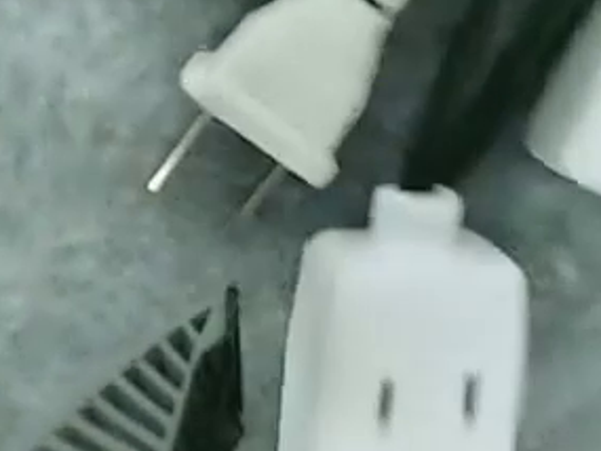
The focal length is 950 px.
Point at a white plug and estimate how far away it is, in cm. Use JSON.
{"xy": [410, 319], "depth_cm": 12.1}
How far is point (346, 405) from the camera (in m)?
0.119
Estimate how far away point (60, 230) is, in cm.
13.8
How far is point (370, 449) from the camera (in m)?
0.120
